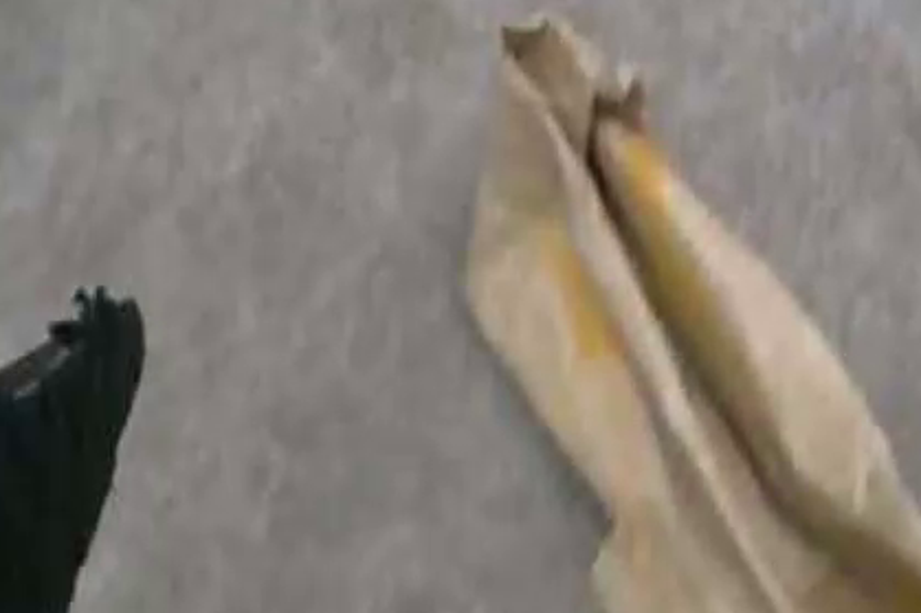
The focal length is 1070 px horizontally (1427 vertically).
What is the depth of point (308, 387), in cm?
35.0
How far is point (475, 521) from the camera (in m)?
0.330
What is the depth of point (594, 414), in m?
0.320
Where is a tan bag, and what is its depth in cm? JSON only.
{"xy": [704, 427], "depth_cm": 29.6}
